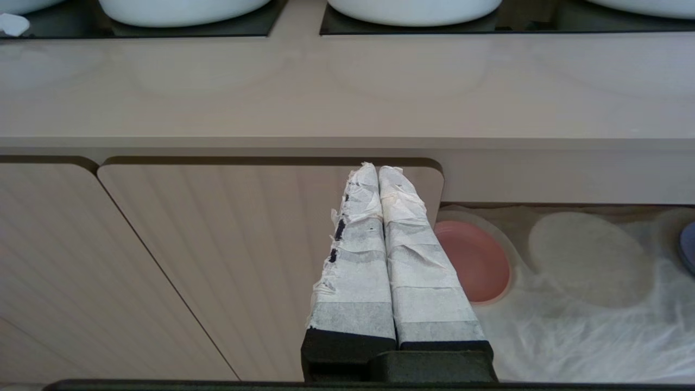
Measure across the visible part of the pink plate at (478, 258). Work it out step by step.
Actual size ≈ 17.7 cm
Endpoints: (459, 221), (498, 298)
Size in pixels = √((498 - 459)² + (298 - 221)²) = 86 px
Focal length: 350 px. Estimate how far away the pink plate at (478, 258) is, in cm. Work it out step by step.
Distance from the camera = focal length × actual size / size in pixels = 350 × 17.7 / 86 = 72.0 cm
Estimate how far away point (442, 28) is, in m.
0.549
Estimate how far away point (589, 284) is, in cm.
69.6
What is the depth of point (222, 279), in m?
0.536
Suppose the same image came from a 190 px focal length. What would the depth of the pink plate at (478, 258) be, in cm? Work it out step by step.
Distance from the camera = focal length × actual size / size in pixels = 190 × 17.7 / 86 = 39.1 cm
